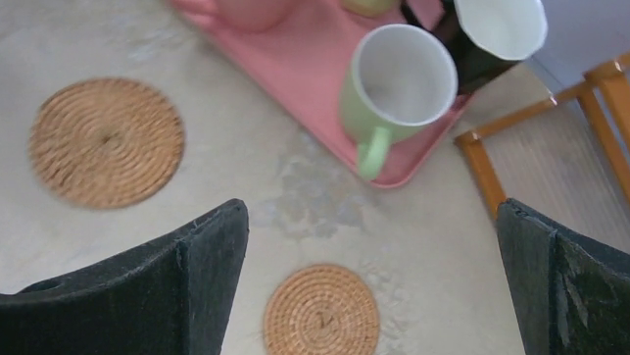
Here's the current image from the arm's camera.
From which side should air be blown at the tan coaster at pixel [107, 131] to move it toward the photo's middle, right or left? Left
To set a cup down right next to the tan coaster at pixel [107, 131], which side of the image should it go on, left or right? Left
